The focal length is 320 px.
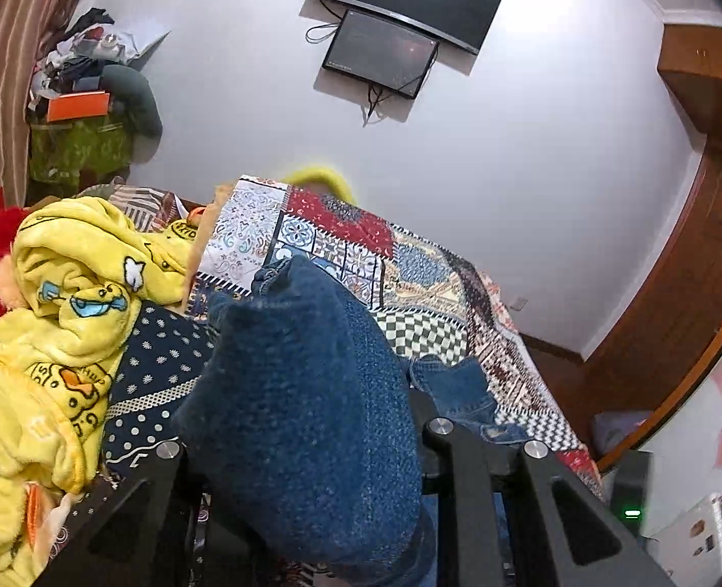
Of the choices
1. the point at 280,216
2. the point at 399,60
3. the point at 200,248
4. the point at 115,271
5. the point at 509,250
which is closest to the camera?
the point at 115,271

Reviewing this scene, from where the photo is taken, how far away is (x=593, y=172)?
50.86 inches

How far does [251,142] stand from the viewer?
4.166 feet

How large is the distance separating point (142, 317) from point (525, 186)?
163.9cm

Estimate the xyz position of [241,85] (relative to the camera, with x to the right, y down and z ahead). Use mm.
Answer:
(-539, -945, 1113)

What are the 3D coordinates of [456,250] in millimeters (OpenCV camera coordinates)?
(508, -226, 1588)

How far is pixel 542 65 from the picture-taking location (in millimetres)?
1012

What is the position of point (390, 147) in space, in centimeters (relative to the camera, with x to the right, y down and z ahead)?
(13.6, -65.8, 130.1)

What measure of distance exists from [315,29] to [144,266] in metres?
1.279

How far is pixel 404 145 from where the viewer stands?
1.293 metres

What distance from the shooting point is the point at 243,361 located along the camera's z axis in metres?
0.064

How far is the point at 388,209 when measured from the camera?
1467mm

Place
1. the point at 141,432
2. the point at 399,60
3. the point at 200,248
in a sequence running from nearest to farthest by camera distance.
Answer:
the point at 141,432 → the point at 200,248 → the point at 399,60

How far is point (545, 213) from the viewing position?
57.00 inches

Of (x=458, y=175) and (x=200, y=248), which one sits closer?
(x=200, y=248)

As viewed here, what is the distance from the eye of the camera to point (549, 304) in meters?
1.790

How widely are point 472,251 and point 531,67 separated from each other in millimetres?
1035

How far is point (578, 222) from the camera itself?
146.6 centimetres

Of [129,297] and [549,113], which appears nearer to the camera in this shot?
[129,297]

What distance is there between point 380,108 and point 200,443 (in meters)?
1.422

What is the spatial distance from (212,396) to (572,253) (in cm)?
203.0

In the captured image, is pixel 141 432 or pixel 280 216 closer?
pixel 141 432

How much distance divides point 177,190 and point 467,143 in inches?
57.97
